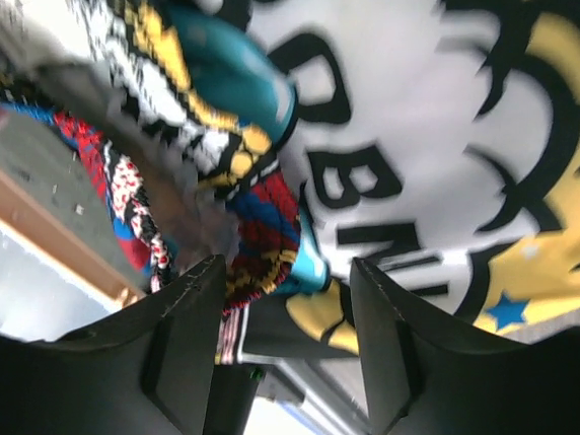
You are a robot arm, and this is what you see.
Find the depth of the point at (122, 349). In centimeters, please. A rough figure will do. 6 centimeters
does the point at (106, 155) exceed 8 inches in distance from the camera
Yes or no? no
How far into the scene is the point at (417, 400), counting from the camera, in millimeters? 71 millimeters
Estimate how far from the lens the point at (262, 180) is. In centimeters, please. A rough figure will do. 15 centimeters
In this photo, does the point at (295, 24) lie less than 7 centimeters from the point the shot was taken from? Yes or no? no
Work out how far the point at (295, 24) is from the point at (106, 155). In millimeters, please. 82 millimeters
